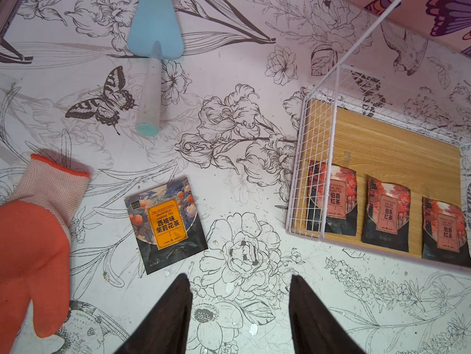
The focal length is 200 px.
[request] Moving the orange glove which way, right or left, would make it more off-centre in the picture?
[reply] Left.
[request] Which side border of the image, left or right, has more space between it and the orange glove?
[reply] Right.
